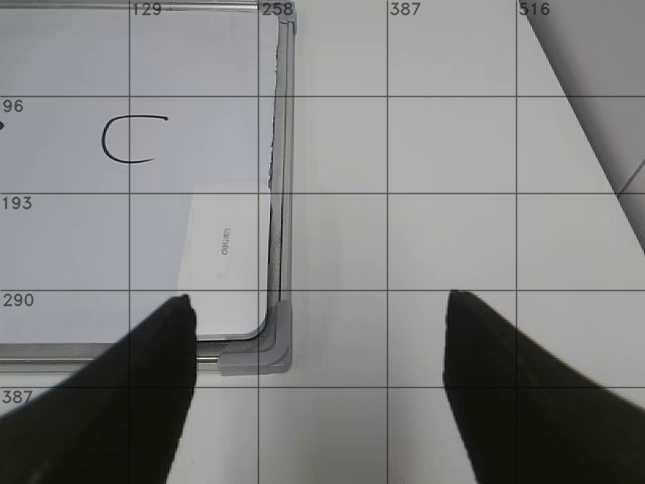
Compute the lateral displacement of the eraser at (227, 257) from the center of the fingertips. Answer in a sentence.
Relative to the jaws, the side-to-side position of the eraser at (227, 257) is 0.062 meters left.

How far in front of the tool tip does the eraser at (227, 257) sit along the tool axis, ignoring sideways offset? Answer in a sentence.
Ignoring sideways offset, the eraser at (227, 257) is ahead of the fingertips along the approach axis by 0.212 meters.

